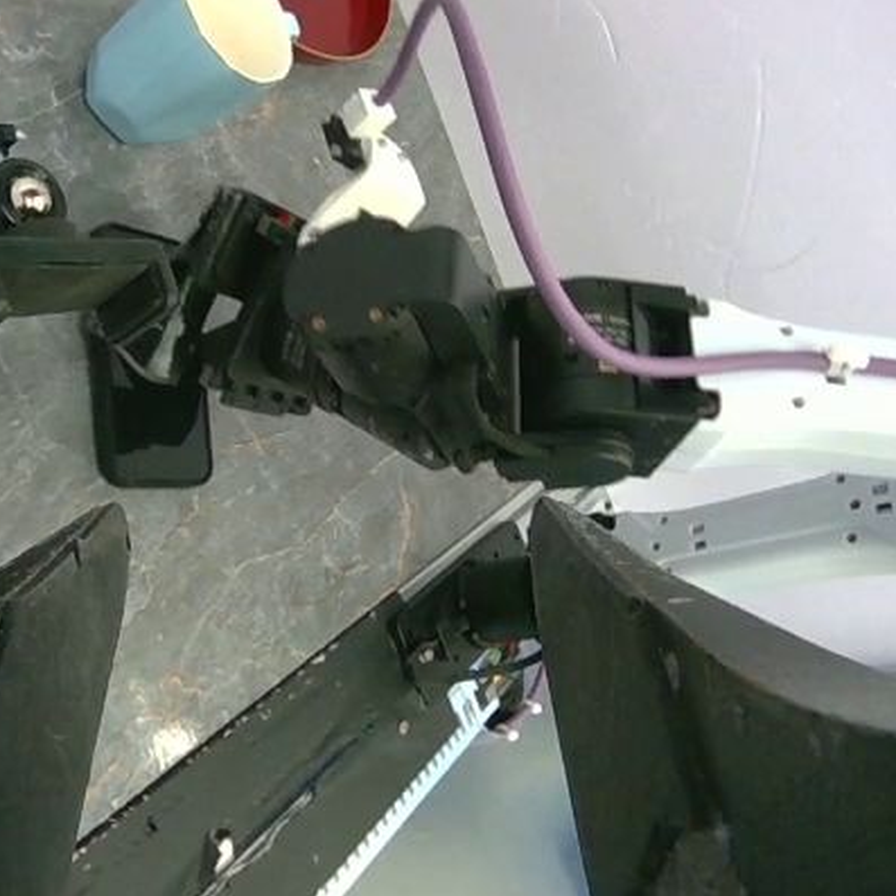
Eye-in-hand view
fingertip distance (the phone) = 36.0 centimeters
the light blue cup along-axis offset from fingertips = 35.6 centimeters
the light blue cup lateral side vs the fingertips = left
